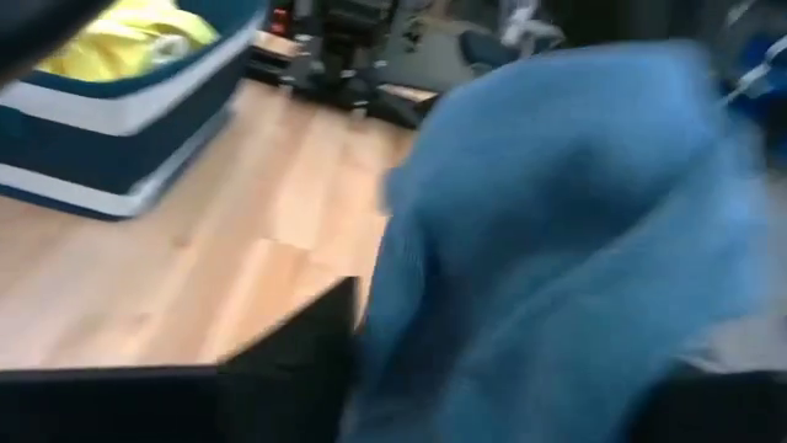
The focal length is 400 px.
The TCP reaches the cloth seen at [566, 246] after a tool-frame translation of 2.3 centimetres to the right, 2.5 centimetres up and 2.5 centimetres back.
